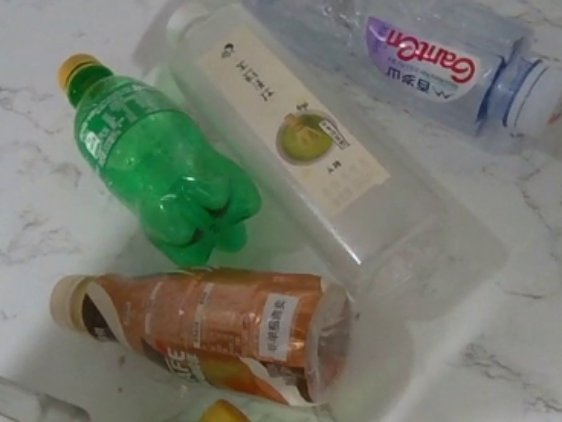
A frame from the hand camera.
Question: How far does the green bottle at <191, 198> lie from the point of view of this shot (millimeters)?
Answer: 295 mm.

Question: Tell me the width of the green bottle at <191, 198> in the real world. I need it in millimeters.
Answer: 56 mm.

